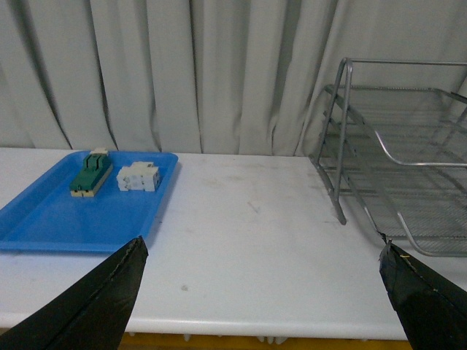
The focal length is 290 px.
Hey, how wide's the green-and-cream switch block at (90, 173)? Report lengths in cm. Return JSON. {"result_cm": 5.3}
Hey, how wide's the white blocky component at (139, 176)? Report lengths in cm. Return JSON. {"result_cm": 8.5}
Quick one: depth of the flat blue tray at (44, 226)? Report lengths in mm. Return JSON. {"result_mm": 507}
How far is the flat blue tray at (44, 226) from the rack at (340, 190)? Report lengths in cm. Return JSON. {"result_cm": 56.9}
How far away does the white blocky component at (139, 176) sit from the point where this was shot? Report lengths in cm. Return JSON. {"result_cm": 59.4}
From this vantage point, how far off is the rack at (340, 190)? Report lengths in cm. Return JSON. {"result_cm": 60.9}
